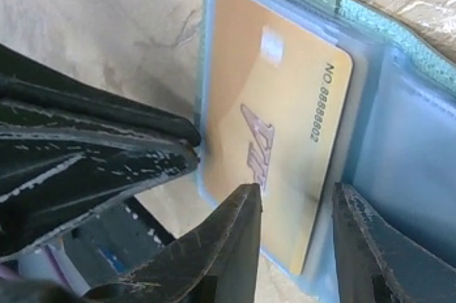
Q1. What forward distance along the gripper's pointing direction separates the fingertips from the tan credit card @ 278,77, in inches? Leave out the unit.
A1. 1.0

